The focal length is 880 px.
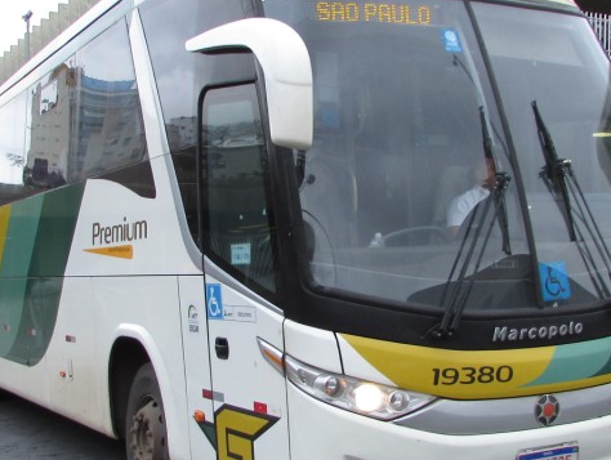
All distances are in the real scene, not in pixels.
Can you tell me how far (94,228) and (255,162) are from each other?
8.46 ft

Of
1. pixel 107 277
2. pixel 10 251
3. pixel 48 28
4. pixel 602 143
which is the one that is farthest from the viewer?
pixel 48 28

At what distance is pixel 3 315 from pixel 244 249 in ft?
18.0

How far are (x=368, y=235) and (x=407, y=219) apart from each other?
0.77 ft

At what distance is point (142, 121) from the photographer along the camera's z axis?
6.04 m

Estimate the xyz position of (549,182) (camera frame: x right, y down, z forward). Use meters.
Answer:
(1.33, -0.26, 4.80)

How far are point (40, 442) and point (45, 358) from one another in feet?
4.23

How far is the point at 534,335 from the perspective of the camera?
175 inches

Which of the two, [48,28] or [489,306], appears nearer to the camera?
[489,306]

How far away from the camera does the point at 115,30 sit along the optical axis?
22.2ft

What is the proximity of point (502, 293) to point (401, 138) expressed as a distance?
97 centimetres

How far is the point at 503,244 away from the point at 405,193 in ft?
1.85

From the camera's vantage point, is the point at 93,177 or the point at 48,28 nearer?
the point at 93,177

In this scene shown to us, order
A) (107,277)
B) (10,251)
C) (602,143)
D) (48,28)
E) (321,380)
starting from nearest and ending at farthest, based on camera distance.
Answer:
(321,380)
(602,143)
(107,277)
(10,251)
(48,28)

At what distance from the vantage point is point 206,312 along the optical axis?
5.13m

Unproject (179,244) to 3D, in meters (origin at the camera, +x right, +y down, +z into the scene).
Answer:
(-0.77, 0.09, 5.44)

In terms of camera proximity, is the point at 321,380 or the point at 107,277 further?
the point at 107,277

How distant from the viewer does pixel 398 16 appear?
4.93 meters

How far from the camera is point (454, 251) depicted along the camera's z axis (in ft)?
14.6

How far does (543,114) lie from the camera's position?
5.00 meters

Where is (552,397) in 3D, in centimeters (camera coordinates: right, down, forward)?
(125, 85, 447)

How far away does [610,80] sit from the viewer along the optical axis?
17.9 feet

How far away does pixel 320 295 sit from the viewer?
14.1 ft
